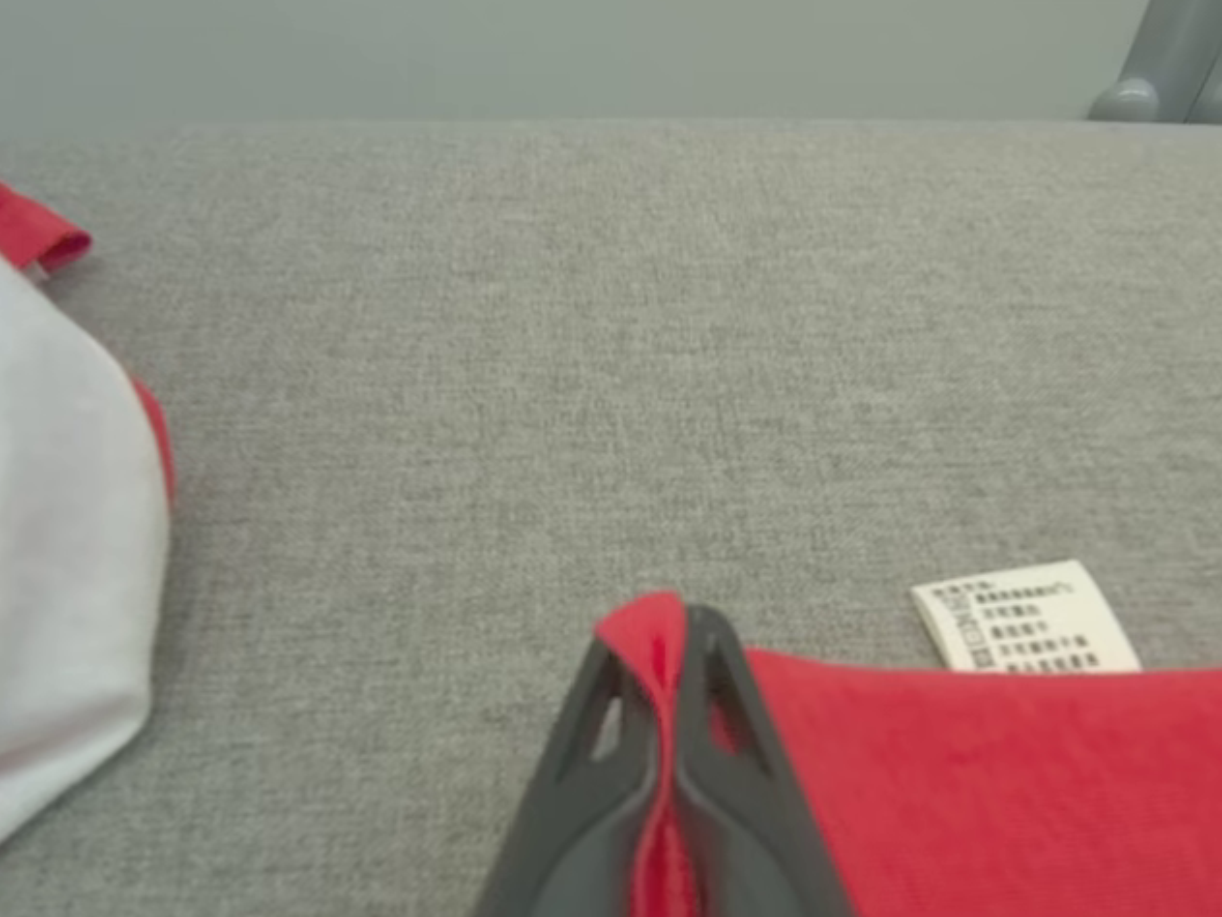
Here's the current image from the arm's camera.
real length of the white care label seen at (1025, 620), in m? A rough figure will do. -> 0.03 meters
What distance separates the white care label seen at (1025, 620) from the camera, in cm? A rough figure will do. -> 13 centimeters
